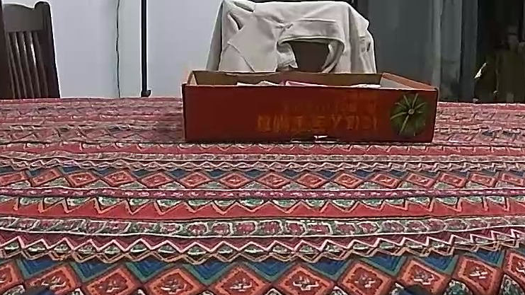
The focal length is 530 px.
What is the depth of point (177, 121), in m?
0.78
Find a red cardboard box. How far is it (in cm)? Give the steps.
Pixel: (223, 105)
Opposite edges: (183, 106), (435, 108)
Size in pixels = sqrt((435 - 183)**2 + (108 - 106)**2) = 252 px
Physical size ~ 31.9 cm
Distance from the camera = focal length * physical size / size in pixels = 530 * 31.9 / 252 = 67.1 cm
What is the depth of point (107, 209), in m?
0.40
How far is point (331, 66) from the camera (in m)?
1.63
